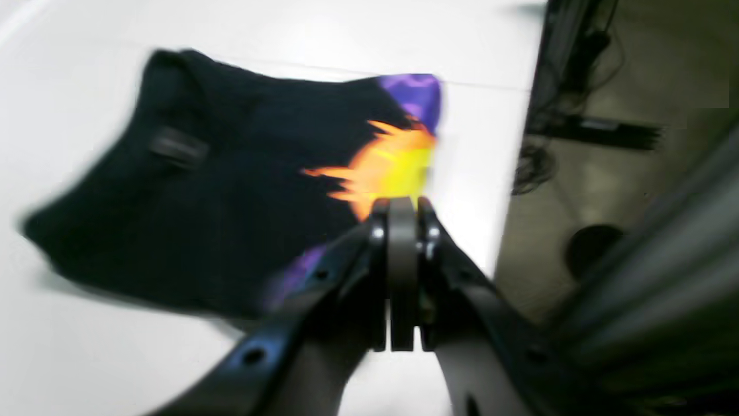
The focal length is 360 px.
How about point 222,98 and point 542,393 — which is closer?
point 542,393

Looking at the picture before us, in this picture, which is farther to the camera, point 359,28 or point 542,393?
point 359,28

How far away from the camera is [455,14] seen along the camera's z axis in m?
0.348

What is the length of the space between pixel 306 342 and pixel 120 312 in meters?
0.218

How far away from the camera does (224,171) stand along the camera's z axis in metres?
0.254

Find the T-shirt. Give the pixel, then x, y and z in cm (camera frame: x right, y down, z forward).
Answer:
(218,199), at (-9.8, -0.5, 24.4)

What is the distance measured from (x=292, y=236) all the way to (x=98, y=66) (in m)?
0.298

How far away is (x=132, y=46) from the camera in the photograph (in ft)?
1.244

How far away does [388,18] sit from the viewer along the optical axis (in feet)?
1.173

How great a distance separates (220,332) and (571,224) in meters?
0.988

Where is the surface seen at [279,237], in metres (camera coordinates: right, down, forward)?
(-0.054, 0.018, 0.224)

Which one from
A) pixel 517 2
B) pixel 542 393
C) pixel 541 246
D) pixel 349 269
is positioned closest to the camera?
pixel 542 393

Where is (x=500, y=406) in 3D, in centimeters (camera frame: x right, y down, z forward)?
(2.2, 3.4, 5.9)

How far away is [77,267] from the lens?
9.44 inches

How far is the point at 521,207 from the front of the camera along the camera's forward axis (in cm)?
100.8

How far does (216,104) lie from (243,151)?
0.052 m

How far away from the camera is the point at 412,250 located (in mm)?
94

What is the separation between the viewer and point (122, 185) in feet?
0.828
